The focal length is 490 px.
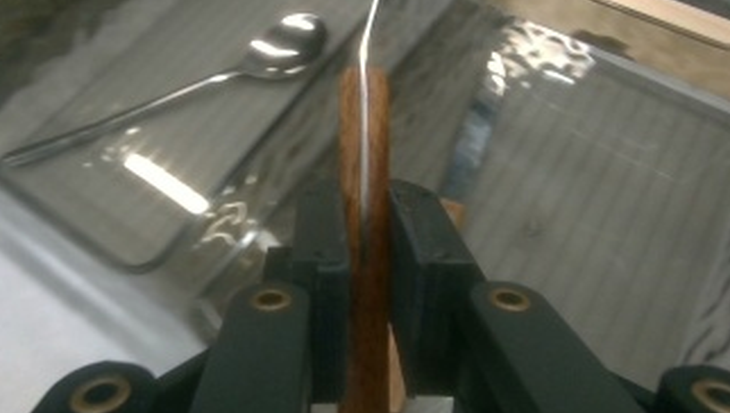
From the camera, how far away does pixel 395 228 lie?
0.083 meters

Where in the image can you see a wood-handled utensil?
(363, 128)

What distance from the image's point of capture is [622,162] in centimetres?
26.3

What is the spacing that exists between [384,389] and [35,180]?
0.778 ft

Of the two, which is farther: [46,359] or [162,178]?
[162,178]

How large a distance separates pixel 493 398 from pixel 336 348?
21 mm

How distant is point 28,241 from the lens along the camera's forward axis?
0.225 metres

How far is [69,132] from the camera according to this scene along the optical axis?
0.828 feet

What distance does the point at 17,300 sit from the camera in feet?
0.696

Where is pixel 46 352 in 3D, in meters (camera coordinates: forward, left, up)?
(0.203, 0.138, -0.064)

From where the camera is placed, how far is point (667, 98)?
0.933 ft

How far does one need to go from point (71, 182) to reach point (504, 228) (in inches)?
8.56

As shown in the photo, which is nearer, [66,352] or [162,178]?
[66,352]

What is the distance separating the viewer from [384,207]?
3.39 inches

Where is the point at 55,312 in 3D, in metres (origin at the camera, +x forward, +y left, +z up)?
(0.211, 0.139, -0.048)

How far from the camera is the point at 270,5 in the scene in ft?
0.997

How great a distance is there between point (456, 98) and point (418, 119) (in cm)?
2.7

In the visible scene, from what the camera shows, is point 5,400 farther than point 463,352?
Yes
